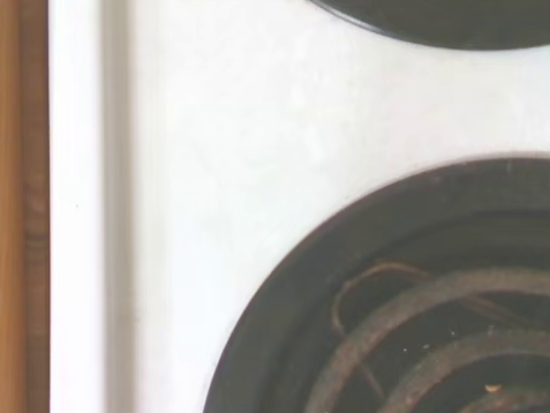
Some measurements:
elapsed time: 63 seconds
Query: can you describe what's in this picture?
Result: it's a close-up from above of a white stovetop with a dark round burner pan and coil, part of another dark round shape at the top, and a strip of brown wood along the left edge.
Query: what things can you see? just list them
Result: white stovetop, burner coil, dark burner pans, brown wood edge
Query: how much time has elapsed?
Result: 63 seconds have elapsed.
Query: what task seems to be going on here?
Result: it's not clear, since the camera is just looking down at a stovetop with nothing being handled.
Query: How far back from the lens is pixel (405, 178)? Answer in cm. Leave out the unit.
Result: 20.5
